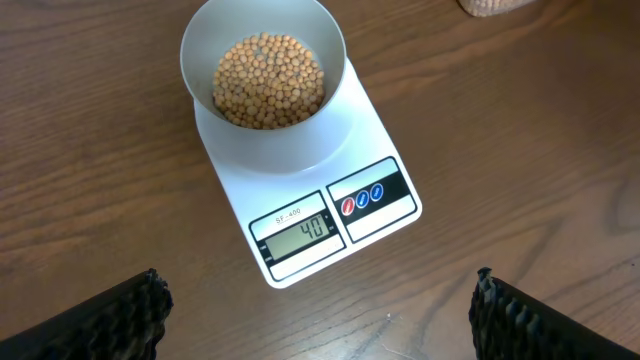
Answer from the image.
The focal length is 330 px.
**Question:** How far do I shift left or right to line up with the pale bowl seen at [299, 140]?
**Answer:** left 1.9 centimetres

**Question:** Sideways, where's the display seen at [303, 229] compared to the fingertips?
**Answer:** left 1.6 centimetres

**Question:** side-to-side offset of the white scale seen at [389, 225] from fingertips
**Answer:** right 6.0 centimetres

**Question:** Estimate the camera's range to the display seen at [303, 229].
**Answer:** ~27.8 centimetres

**Question:** how far in front of the tool tip is the pale bowl seen at [299, 140], along the approach
**Answer:** ~18.6 centimetres

**Question:** What is the forward (approach-axis) distance from the jaw tips to the white scale seen at [389, 225]?
**Answer:** ~17.2 centimetres

